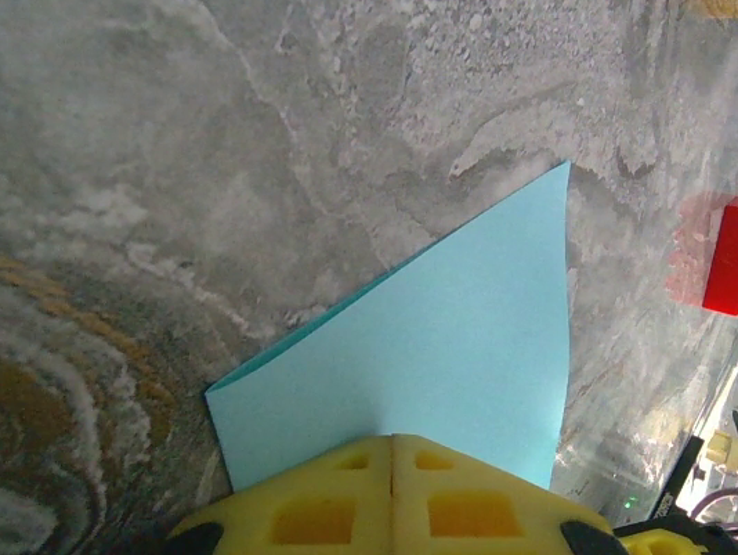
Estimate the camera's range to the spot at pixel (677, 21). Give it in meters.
It's roughly 0.159 m from the lens.
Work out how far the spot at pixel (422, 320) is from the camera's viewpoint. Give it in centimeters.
Maybe 9.6 cm.
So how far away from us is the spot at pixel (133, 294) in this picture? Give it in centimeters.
The spot at pixel (133, 294) sits about 5.5 cm away.
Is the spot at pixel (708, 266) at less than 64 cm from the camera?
yes
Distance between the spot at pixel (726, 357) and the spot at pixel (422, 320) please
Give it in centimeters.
About 51.2 cm apart.
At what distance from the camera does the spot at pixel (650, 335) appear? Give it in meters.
Approximately 0.234 m.
